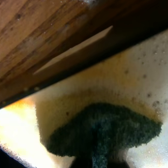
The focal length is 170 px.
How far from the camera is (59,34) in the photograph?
70 mm

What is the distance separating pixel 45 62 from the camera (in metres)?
0.08

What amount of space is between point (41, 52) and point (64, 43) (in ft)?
0.04

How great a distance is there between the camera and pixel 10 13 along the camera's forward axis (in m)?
0.07

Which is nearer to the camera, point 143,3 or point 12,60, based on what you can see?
point 143,3

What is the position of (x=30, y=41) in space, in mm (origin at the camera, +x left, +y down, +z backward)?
(23, -18, -75)

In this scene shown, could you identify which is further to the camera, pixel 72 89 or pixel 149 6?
pixel 72 89

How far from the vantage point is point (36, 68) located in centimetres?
8.3

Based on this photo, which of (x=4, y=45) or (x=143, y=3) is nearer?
(x=143, y=3)

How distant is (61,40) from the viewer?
7.2cm

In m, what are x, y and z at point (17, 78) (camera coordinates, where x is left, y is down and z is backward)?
(0.034, -0.003, -0.090)

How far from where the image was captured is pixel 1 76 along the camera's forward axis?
92mm

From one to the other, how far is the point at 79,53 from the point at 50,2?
2.2 centimetres

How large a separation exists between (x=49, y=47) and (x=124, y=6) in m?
0.04

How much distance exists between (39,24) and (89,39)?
0.02m

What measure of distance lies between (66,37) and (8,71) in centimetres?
3.8

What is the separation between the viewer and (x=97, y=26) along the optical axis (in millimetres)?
65

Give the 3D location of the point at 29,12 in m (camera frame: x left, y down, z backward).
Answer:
(0.021, -0.028, -0.067)

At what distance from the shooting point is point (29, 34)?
0.07 meters

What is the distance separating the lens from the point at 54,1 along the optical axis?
63mm

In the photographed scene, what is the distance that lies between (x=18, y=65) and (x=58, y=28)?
30 millimetres
